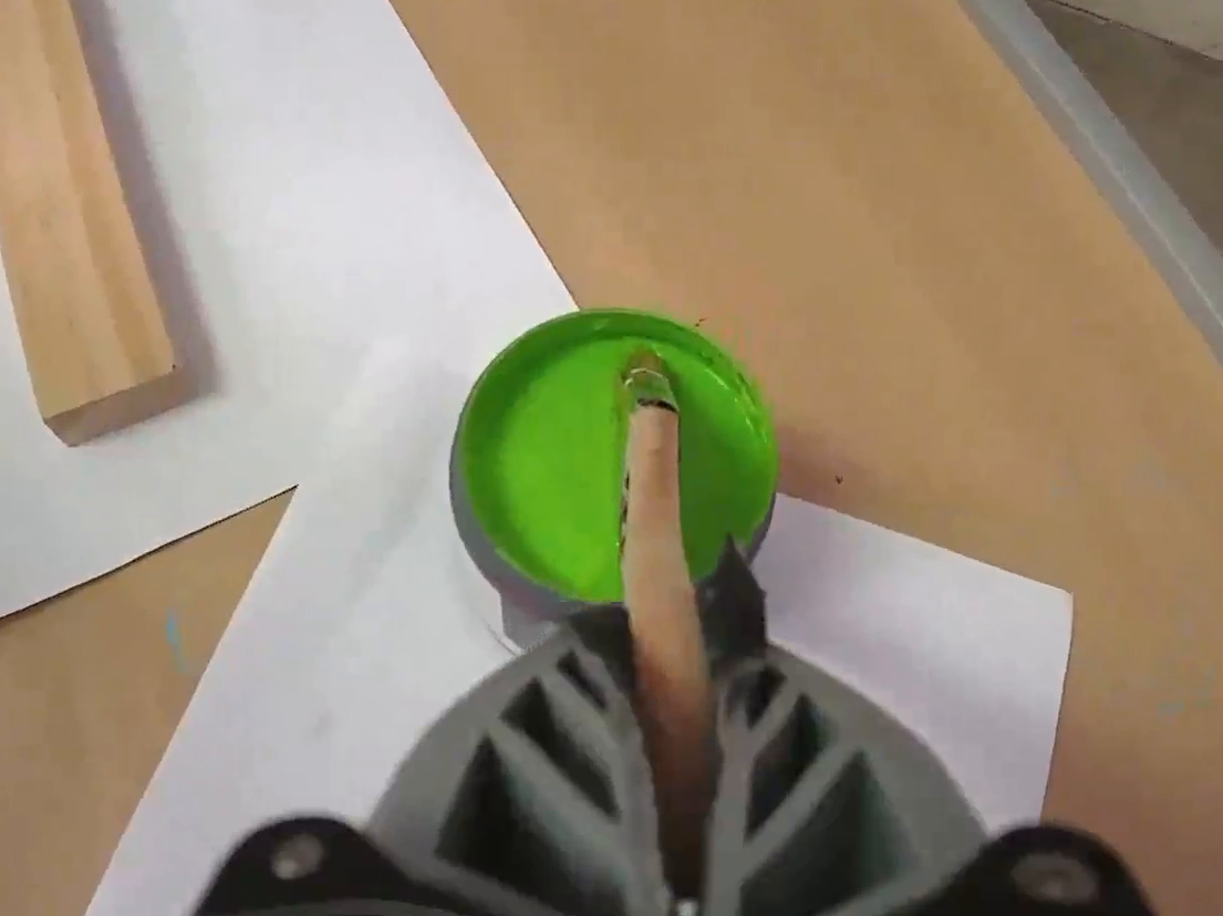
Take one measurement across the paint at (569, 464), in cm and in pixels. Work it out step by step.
Actual span ≈ 7.1 cm
Edge pixels: (451, 498), (767, 408)
Span in the image = √((767 - 451)² + (498 - 408)²) = 329 px
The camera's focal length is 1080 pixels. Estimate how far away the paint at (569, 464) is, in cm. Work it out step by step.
Distance = focal length × actual span / span in the image = 1080 × 7.1 / 329 = 23.3 cm
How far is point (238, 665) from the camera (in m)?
0.27
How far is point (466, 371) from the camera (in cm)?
31.6
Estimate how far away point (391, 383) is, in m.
0.31
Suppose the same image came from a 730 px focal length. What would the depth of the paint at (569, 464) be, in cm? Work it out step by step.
Distance = focal length × actual span / span in the image = 730 × 7.1 / 329 = 15.8 cm
